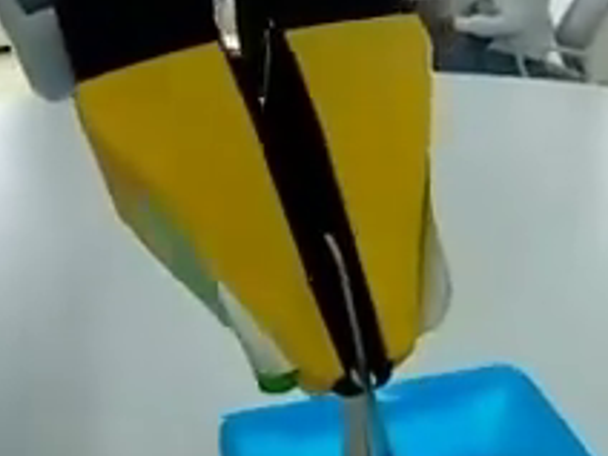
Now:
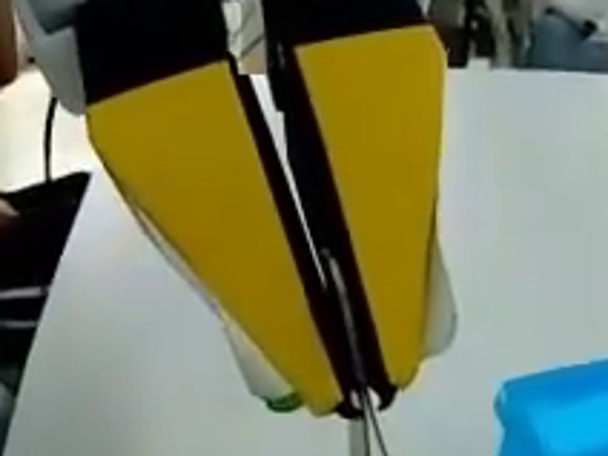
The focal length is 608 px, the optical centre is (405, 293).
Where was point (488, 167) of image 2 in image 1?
hidden
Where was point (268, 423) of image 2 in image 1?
[35, 447]
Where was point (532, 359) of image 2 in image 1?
hidden
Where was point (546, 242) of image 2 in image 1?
hidden
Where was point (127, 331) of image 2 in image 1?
out of view
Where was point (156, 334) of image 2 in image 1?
out of view
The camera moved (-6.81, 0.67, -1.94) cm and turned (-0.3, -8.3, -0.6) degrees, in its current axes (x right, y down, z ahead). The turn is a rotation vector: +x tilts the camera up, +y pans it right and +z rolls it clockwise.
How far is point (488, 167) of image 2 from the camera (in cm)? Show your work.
Match in image 1: hidden, so can't triangulate
Depth by eye ≈ 52.5 cm
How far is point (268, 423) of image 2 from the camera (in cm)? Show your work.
Match in image 1: (35, 447)
Lens distortion: too large to triangulate
Depth by eye ≈ 27.2 cm
